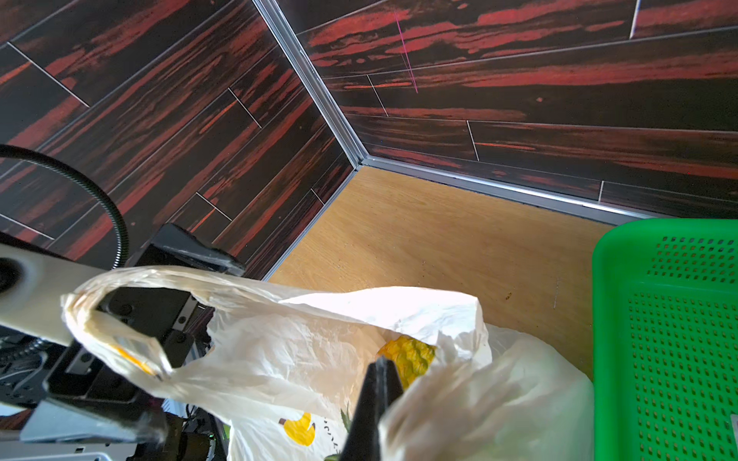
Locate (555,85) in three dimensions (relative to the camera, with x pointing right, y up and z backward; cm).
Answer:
(25.6, 18.8, -36.3)

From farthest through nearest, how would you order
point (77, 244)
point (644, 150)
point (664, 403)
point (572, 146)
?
point (77, 244) > point (572, 146) > point (644, 150) > point (664, 403)

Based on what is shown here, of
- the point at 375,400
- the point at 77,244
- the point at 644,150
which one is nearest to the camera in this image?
the point at 375,400

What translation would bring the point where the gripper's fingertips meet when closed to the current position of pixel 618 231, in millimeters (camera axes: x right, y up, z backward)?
(305, 47, -227)

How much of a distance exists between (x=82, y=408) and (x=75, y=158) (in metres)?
0.598

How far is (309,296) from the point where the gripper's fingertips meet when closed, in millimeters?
108

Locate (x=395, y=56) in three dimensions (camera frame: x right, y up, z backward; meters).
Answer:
(0.042, 0.313, -0.504)

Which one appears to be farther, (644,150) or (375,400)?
(644,150)

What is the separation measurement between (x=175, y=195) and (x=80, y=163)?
6.35 inches

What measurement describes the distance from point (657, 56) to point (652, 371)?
13.12 inches

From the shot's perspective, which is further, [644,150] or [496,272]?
[496,272]

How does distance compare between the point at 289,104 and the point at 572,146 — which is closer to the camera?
the point at 572,146

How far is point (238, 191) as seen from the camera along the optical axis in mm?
730

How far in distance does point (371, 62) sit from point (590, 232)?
0.520m

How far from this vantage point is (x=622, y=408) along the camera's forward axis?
0.294 m

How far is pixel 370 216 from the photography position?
2.337ft

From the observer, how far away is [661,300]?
333 millimetres

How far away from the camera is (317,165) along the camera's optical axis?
0.874 metres

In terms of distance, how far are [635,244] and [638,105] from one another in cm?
16.2

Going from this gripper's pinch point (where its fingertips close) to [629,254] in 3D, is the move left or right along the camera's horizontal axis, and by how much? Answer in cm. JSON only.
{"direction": "right", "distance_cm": 32.3}

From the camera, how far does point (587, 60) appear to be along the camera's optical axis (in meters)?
0.319

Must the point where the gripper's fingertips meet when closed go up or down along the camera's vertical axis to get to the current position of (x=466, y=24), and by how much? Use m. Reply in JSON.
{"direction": "up", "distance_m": 0.328}

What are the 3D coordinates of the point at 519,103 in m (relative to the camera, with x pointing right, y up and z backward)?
(0.235, 0.188, -0.416)

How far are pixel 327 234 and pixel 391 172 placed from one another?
0.848 feet

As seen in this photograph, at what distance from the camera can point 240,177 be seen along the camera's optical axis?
2.373ft

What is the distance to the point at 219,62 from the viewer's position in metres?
0.617

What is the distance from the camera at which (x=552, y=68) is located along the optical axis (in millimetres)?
350
